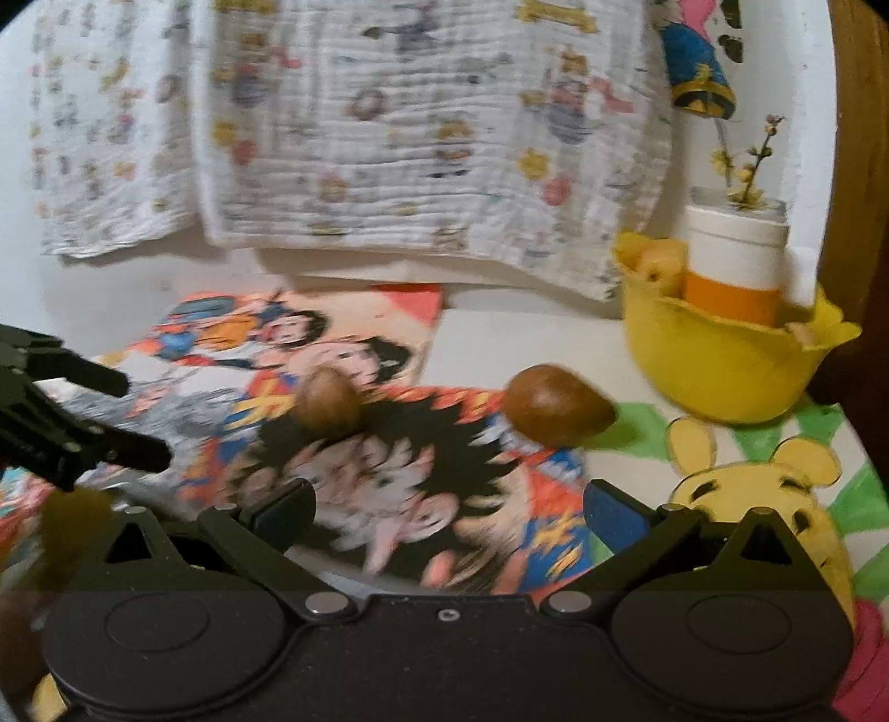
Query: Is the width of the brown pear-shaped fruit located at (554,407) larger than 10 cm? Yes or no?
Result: no
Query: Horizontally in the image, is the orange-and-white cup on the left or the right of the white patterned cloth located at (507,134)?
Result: right
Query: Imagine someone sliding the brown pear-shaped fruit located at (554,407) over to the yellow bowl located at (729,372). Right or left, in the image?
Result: right
